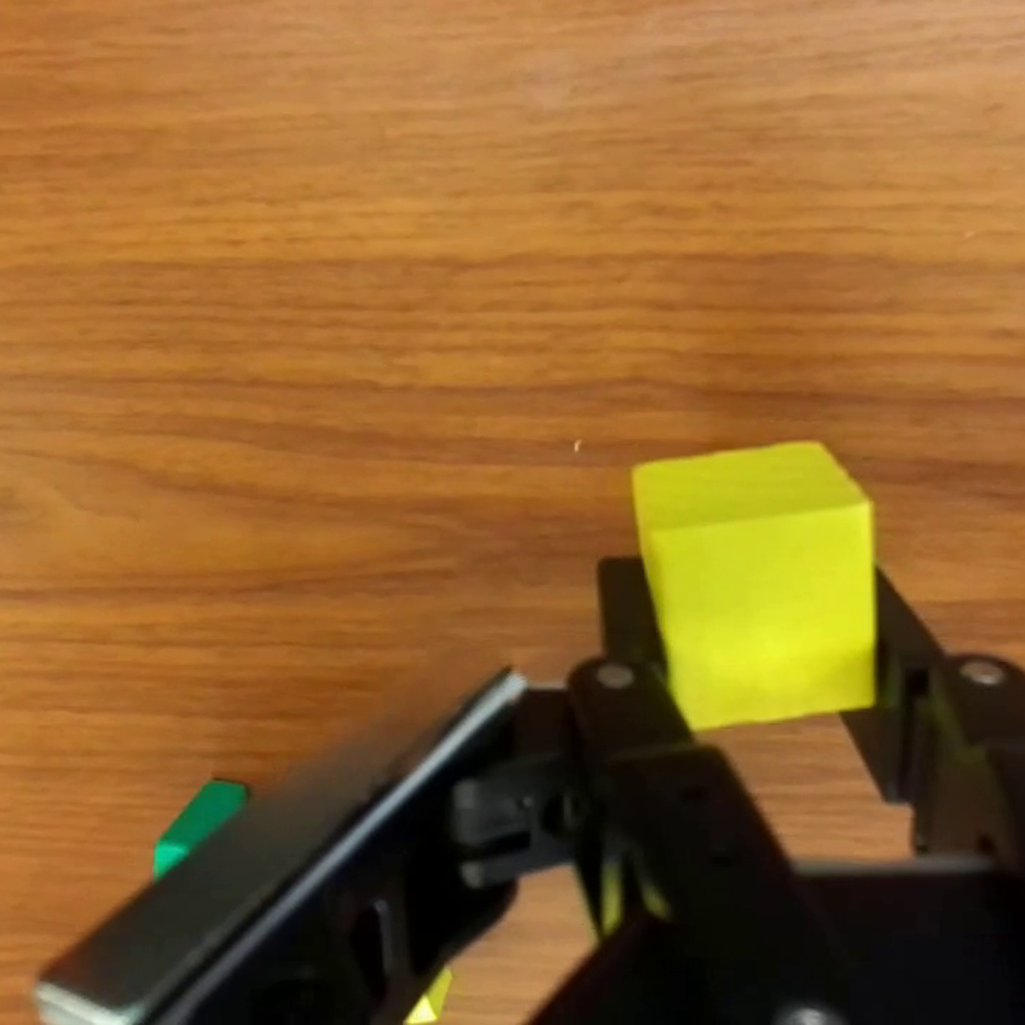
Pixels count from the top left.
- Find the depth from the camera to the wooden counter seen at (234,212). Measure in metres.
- Looks like 0.234 metres.
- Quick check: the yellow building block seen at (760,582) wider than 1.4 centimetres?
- yes
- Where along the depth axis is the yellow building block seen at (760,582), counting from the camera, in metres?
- 0.142 metres or so.
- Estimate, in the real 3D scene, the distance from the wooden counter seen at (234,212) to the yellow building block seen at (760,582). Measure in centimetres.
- Approximately 15.7 centimetres.
